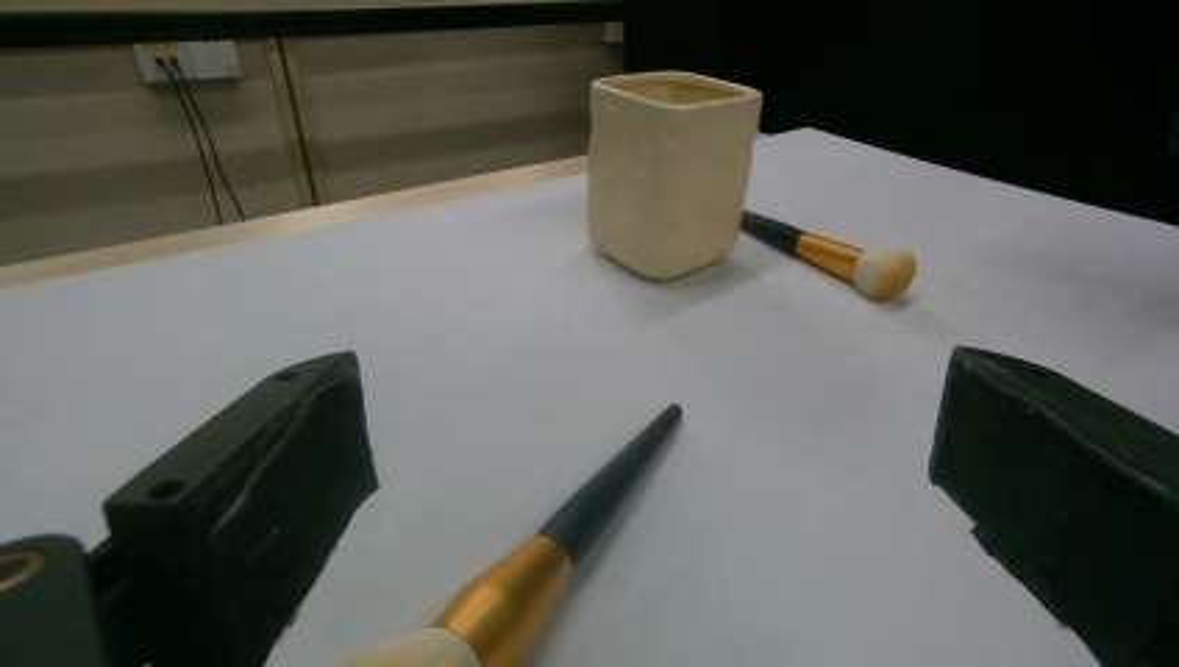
To pass between the gold ferrule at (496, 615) and the cream ceramic cup without going around either, which side of the cream ceramic cup should the fingers skim past, right or left? Left
If the arm picks up objects in order from the right of the image to the left, which does it grab first, the gold ferrule or the cream ceramic cup? The cream ceramic cup
First claim: the gold ferrule is closer to the camera than the cream ceramic cup. Second claim: the cream ceramic cup is closer to the camera than the gold ferrule. Which should be accepted, the first claim or the second claim? The first claim
Would the gold ferrule need a longer hook than the cream ceramic cup to pull it in to the camera? No
If a horizontal line sweeps up the photo from its bottom edge, which would it touch first, the cream ceramic cup or the gold ferrule? The gold ferrule
In pixel coordinates with the origin at the top-left and y increasing downward, which has the larger y value: the gold ferrule or the cream ceramic cup? The gold ferrule
